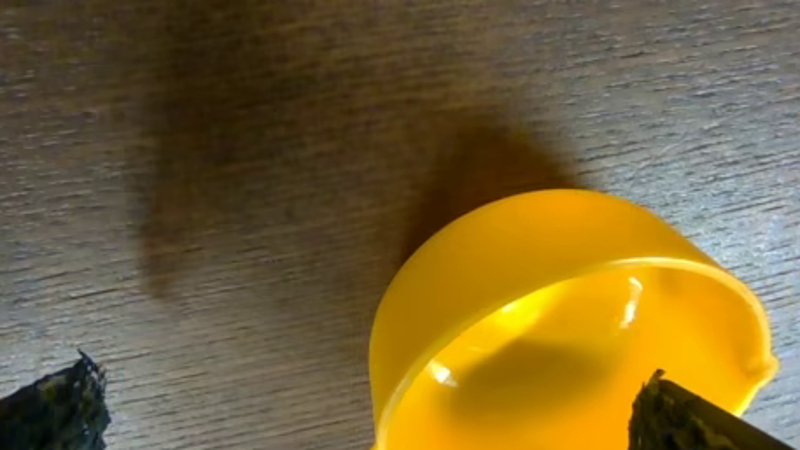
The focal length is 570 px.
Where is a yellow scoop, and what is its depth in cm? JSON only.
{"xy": [548, 358], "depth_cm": 12.2}
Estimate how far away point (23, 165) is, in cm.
9.8
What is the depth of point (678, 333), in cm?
11.0
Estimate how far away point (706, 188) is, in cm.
11.6
